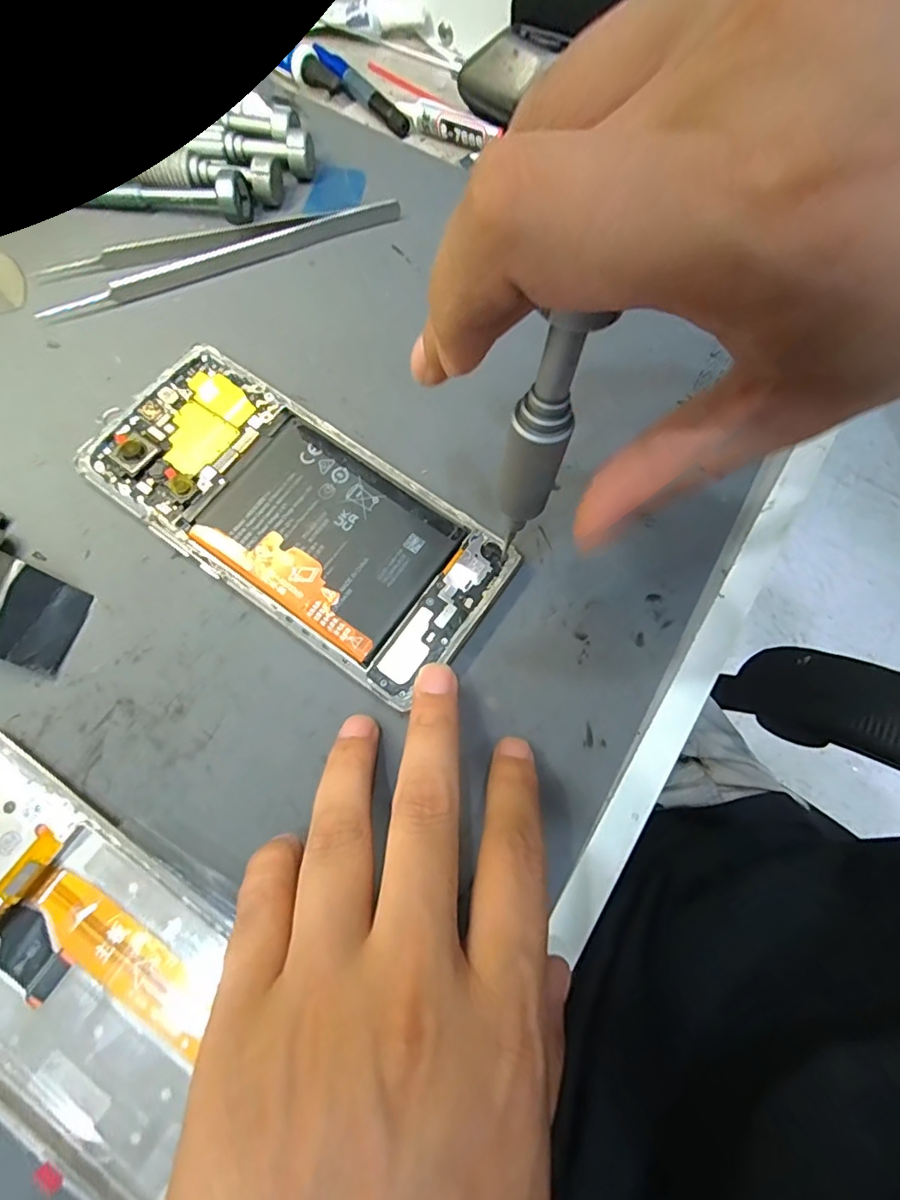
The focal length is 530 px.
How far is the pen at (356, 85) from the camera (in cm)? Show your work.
Opposite edges: (313, 49), (409, 134)
Physical span parallel to the image plane ≈ 6.5 cm
Span in pixels = √((409 − 313)² + (134 − 49)²) = 128 px
Depth = focal length × physical span ÷ span in pixels = 530 × 6.5 ÷ 128 = 26.9 cm
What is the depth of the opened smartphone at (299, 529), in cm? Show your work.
Opposite edges: (134, 399), (466, 642)
Physical span parallel to the image plane ≈ 15.3 cm
Span in pixels = √((466 − 134)² + (642 − 399)²) = 411 px
Depth = focal length × physical span ÷ span in pixels = 530 × 15.3 ÷ 411 = 19.7 cm
